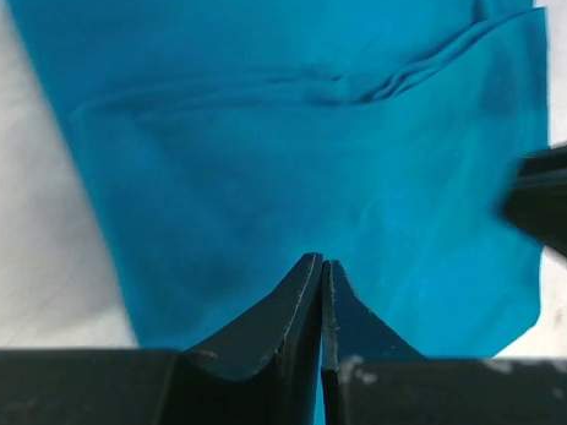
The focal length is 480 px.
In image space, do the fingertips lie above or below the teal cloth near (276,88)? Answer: Below.
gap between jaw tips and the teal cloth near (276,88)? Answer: 68 millimetres.
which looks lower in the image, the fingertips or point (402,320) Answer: Point (402,320).
